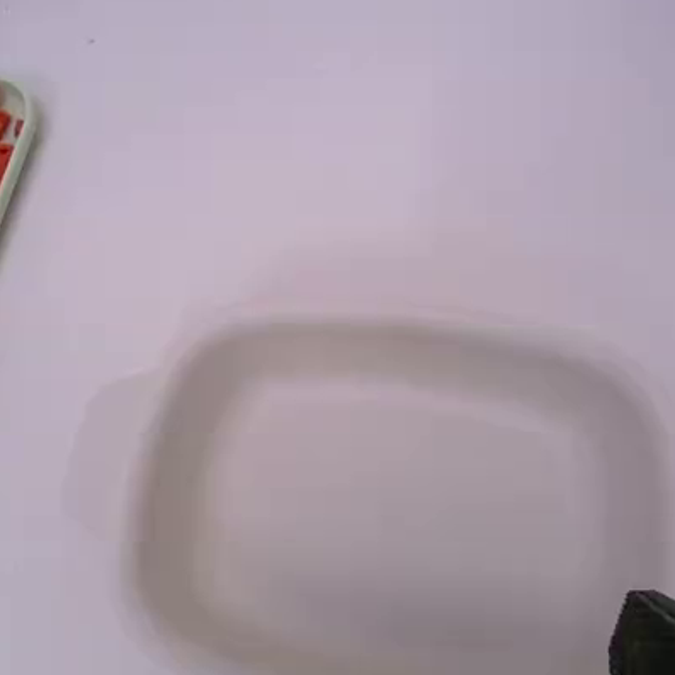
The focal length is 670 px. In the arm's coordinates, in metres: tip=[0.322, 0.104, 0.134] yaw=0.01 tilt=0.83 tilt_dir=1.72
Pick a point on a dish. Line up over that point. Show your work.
Dish: pixel (398, 502)
Going straight down, the gripper lands at: (371, 642)
Gap right in the image ~ 0.014 m
Gap up in the image ~ 0.052 m
Image right, in the arm's axes = (cos(yaw), sin(yaw)) = (cos(0.01), sin(0.01)) = (1.000, 0.010)
Image up, in the arm's axes = (-sin(yaw), cos(yaw)) = (-0.010, 1.000)
Move = gap right * image right + gap up * image up = 0.014 * (1.000, 0.010) + 0.052 * (-0.010, 1.000) = (0.013, 0.052) m
Goal = tip + move = (0.322, 0.104) + (0.013, 0.052) = (0.335, 0.156) m
Length of the move = sqrt(0.013**2 + 0.052**2) = 0.054 m
Lined up before the move (within 0.02 m)? 0.054 >= 0.02, so no
